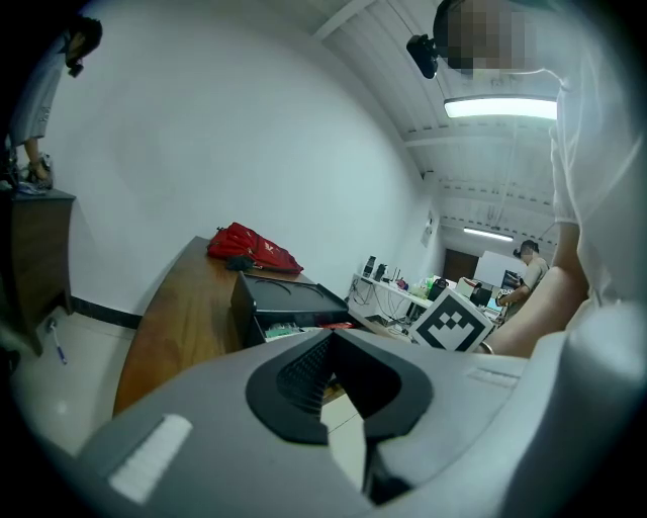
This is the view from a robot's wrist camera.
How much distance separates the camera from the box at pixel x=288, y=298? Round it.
I'd estimate 31 centimetres.
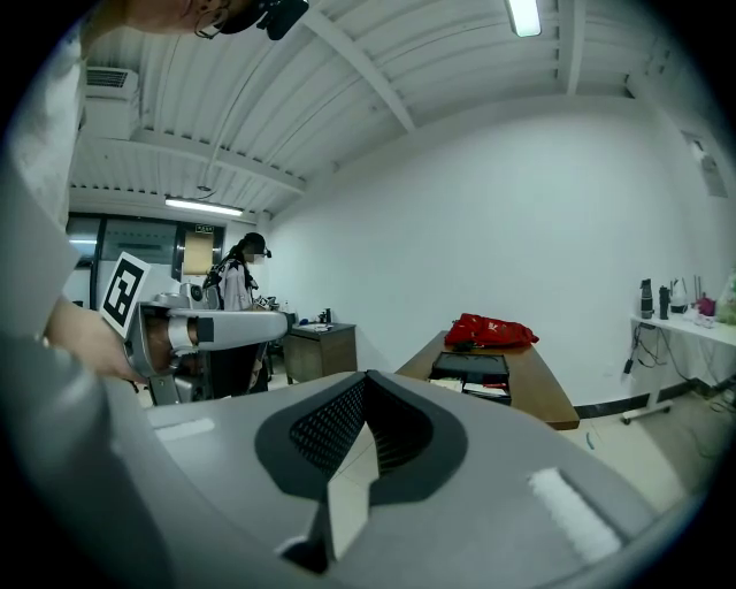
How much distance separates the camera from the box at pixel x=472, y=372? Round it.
I'd estimate 46 centimetres.
